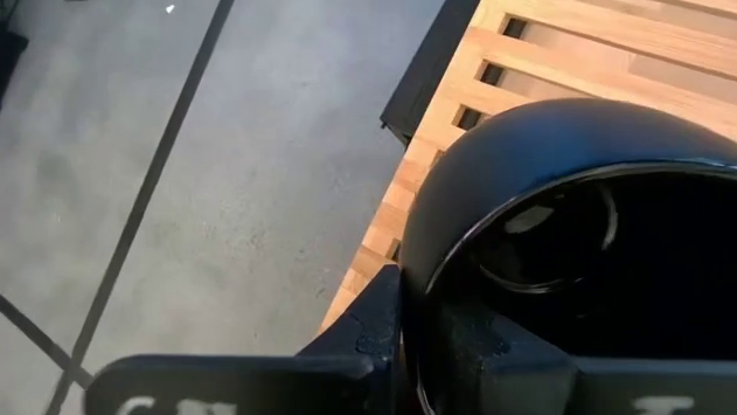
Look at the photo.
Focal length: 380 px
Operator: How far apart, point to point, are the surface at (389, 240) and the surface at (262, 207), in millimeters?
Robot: Around 1228 mm.
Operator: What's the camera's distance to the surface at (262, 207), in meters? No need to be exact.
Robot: Around 1.37 m.
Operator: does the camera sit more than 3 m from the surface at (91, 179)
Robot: No.
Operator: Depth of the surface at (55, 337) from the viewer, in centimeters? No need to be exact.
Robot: Around 161 cm.
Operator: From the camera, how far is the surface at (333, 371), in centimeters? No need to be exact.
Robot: Around 3 cm.
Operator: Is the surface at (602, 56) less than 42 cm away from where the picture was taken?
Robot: Yes.
